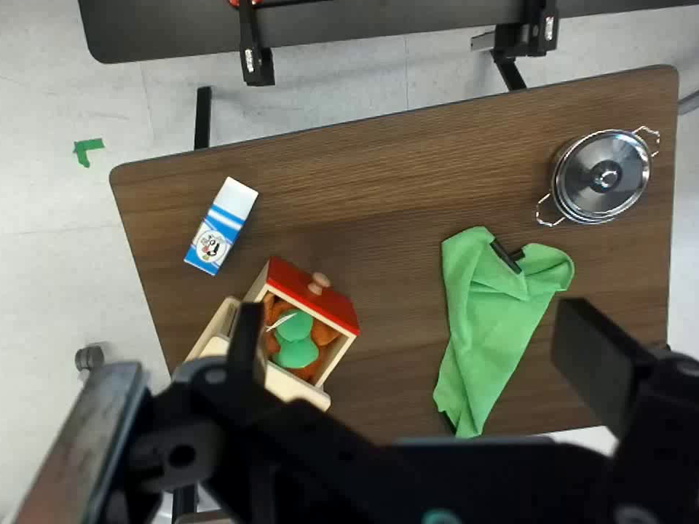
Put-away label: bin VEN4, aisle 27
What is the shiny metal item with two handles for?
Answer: Cooking food
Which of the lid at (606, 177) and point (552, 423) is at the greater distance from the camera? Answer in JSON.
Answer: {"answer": "point (552, 423)"}
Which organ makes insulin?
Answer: The pancreas
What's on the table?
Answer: Pot, green cloth, blue-and-white box, wooden drawer
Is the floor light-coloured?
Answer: Yes, it is
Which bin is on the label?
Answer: VEN4
